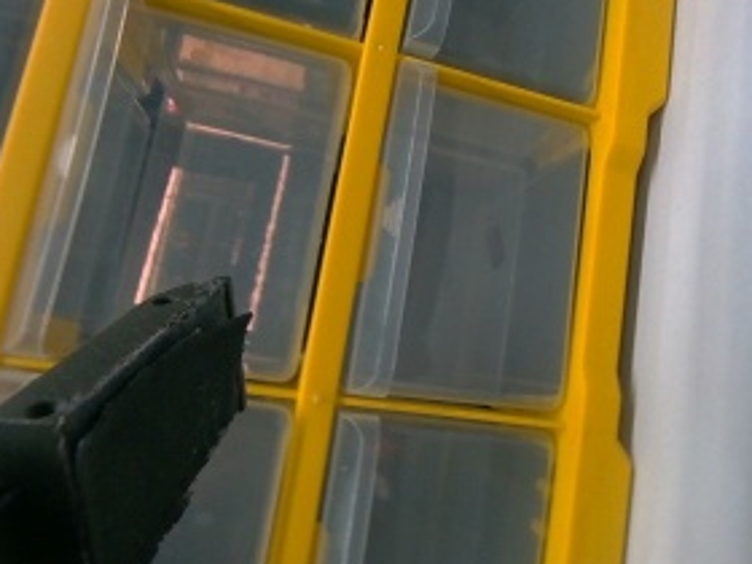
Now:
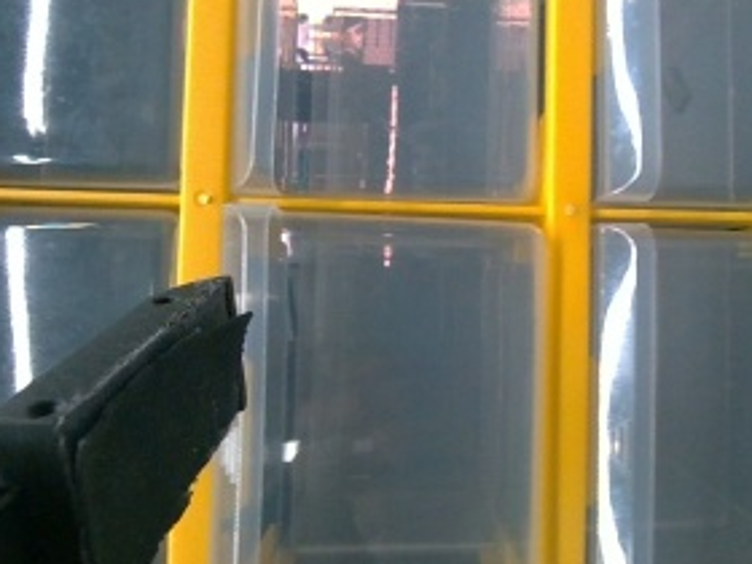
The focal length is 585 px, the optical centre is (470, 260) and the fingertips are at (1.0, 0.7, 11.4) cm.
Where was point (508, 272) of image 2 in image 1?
[254, 448]
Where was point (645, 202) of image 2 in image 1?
[383, 397]
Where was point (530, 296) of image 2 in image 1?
[270, 471]
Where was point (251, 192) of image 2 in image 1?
[17, 353]
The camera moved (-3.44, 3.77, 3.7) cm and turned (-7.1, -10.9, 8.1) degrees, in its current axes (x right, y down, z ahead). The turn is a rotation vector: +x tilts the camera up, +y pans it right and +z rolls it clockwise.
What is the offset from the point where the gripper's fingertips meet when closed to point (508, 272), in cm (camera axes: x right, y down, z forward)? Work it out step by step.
In image 1: (254, 448)
Lens distortion: small
Corrected for the turn = (254, 448) rotated by (7.1, 10.9, -8.1) degrees = (399, 383)
Parallax in y = 383 - 272 = 111 px
Pixels from centre = 383 - 260 = 123 px
Depth = (focal length · move down - pixels from centre · move ahead) / parallax = (585 · 3.77 - 123 · 3.7) / 111 = (2205.45 - 455.1) / 111 = 1750.35 / 111 = 15.8 cm
Right of the camera = (x - centre x) · depth / focal length = (508 - 470) · 15.8 / 585 = 1.0 cm
Down from the camera = (y - centre y) · depth / focal length = (272 - 260) · 15.8 / 585 = 0.3 cm
From the fingertips = (right, down, depth) - fingertips = (1.0, 0.3, 15.8) - (1.0, 0.7, 11.4) = (0.0, -0.4, 4.4) cm
Between the fingers? no
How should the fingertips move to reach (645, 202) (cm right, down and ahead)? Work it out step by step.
In image 1: (383, 397)
Lens distortion: small
Corrected for the turn = (383, 397) rotated by (7.1, 10.9, -8.1) degrees = (510, 324)
Parallax in x = 510 - 645 = -135 px
Pixels from centre = 510 - 470 = 40 px
Depth = (focal length · move right - pixels from centre · move ahead) / parallax = (585 · (-3.44) - 40 · 3.7) / (-135) = (-2012.4 - 148) / (-135) = -2160.4 / (-135) = 16.0 cm
Right of the camera = (x - centre x) · depth / focal length = (645 - 470) · 16.0 / 585 = 4.8 cm
Down from the camera = (y - centre y) · depth / focal length = (202 - 260) · 16.0 / 585 = -1.6 cm
From the fingertips = (right, down, depth) - fingertips = (4.8, -1.6, 16.0) - (1.0, 0.7, 11.4) = (3.8, -2.3, 4.6) cm
Between the fingers? no
